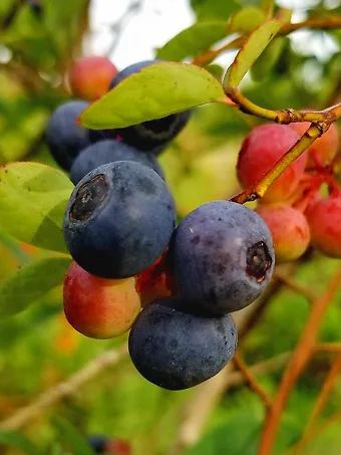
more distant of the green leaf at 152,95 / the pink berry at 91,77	the pink berry
